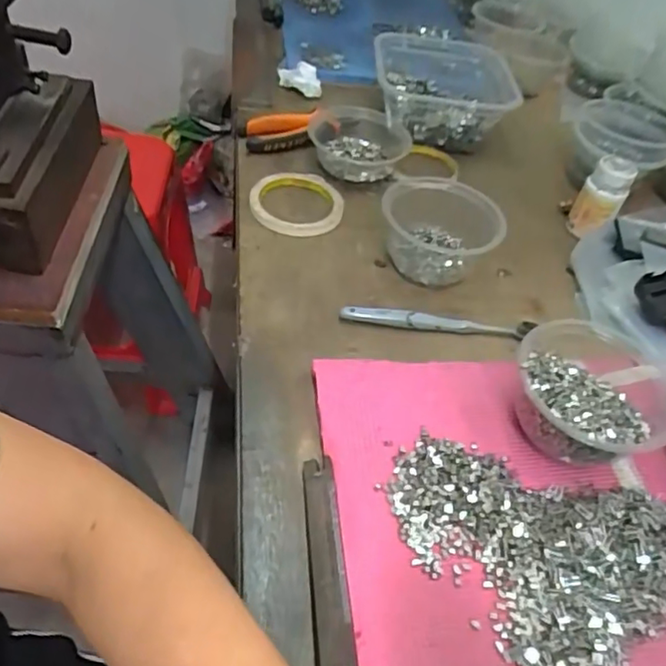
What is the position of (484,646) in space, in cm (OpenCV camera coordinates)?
(9.0, 18.6, 35.6)

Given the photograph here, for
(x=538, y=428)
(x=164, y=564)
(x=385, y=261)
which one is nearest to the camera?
(x=164, y=564)

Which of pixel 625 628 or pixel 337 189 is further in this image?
pixel 337 189

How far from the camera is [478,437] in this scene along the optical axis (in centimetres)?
45.4

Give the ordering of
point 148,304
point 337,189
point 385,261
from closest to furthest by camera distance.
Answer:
point 385,261 → point 337,189 → point 148,304

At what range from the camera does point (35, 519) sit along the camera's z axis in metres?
0.283

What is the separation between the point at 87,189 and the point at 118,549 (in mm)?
469

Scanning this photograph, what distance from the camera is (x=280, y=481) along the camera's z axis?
0.423 meters

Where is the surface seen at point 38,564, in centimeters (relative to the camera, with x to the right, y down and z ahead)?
(-14.6, 11.5, 29.7)

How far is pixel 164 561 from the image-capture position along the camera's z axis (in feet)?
0.997

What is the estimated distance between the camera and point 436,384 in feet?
1.587

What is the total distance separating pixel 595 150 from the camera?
722mm

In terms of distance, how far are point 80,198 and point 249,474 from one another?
1.317 feet

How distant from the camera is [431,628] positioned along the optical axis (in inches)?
14.15

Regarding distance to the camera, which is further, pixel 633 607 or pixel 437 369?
pixel 437 369

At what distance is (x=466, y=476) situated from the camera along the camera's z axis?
417 millimetres

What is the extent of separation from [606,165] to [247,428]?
1.492 feet

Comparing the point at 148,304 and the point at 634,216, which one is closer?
the point at 634,216

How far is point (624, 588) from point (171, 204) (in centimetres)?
102.4

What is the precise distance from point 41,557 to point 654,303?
54.5cm

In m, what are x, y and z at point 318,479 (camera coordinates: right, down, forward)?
(-0.010, 0.101, 0.414)

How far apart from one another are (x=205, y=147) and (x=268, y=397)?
4.469ft

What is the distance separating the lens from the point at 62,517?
0.293 meters
